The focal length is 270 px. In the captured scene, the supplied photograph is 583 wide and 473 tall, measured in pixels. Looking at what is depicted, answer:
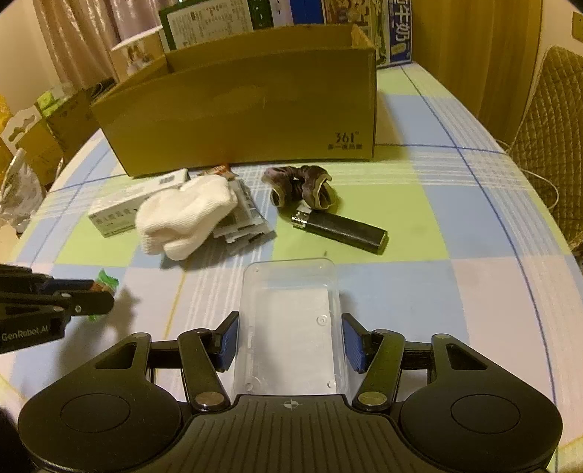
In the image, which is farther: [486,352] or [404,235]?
[404,235]

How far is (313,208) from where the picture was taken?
241 mm

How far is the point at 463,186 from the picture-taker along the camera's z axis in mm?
259

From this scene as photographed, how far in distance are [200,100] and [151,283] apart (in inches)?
7.52

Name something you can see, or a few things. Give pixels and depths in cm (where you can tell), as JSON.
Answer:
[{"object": "clear plastic tray", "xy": [290, 311]}, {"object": "open cardboard box", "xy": [239, 115], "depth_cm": 27.1}]

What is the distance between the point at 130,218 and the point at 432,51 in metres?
0.794

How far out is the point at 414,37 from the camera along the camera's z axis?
0.536m

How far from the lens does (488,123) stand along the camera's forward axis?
27.55 inches

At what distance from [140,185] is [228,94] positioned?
0.441 feet

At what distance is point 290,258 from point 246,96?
0.167m

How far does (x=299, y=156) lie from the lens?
12.10 inches

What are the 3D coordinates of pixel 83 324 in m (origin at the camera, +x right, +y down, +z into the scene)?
(-0.202, 0.082, 0.204)

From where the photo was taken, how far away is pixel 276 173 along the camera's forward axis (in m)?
0.238

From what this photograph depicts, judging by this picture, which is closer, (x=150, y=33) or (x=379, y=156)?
(x=379, y=156)

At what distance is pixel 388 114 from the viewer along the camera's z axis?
373 mm

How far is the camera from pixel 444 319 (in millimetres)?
172

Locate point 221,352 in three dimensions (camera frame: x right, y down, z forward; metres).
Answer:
(-0.027, 0.045, 0.098)

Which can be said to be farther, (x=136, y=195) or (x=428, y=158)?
(x=428, y=158)
